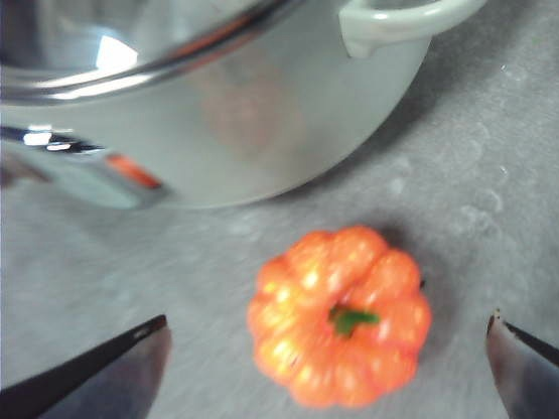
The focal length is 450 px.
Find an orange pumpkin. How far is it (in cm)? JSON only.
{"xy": [340, 317], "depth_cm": 19.1}
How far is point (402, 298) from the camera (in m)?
0.193
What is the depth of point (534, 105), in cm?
25.1
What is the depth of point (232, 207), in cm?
26.7
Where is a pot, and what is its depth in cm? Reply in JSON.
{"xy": [175, 103], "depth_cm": 14.2}
